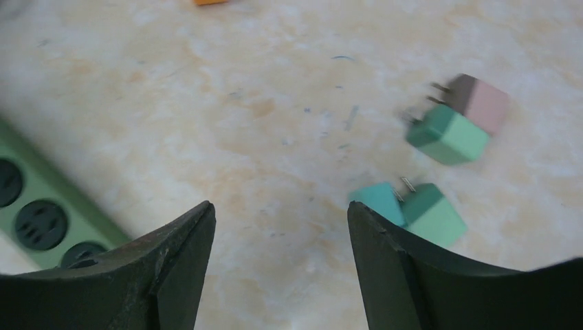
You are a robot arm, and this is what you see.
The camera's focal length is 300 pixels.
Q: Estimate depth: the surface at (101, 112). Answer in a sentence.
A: From the lens, the surface at (101, 112) is about 249 mm away.
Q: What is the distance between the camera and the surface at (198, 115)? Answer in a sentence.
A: The range from the camera to the surface at (198, 115) is 252 mm.
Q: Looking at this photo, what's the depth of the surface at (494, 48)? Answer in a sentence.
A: The surface at (494, 48) is at a depth of 273 mm.
